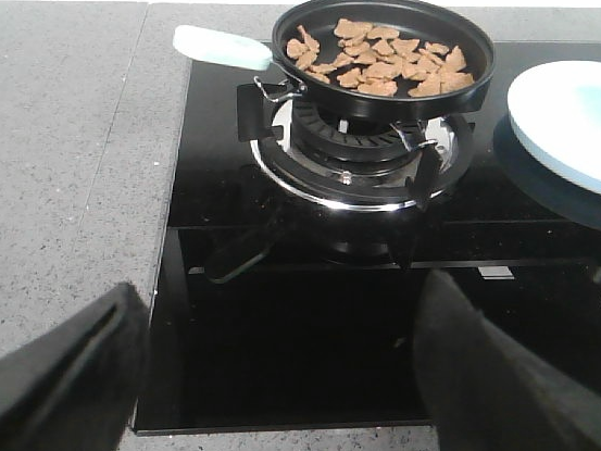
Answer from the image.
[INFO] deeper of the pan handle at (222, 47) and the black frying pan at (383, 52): the black frying pan
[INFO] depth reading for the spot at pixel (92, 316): 3.7 in
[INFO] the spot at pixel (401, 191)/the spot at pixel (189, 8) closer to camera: the spot at pixel (401, 191)
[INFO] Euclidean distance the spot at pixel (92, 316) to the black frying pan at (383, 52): 14.2 in
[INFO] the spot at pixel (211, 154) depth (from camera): 16.9 in
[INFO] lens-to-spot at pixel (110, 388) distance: 3.7 in
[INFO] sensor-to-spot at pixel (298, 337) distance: 12.4 in
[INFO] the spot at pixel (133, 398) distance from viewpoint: 4.0 in
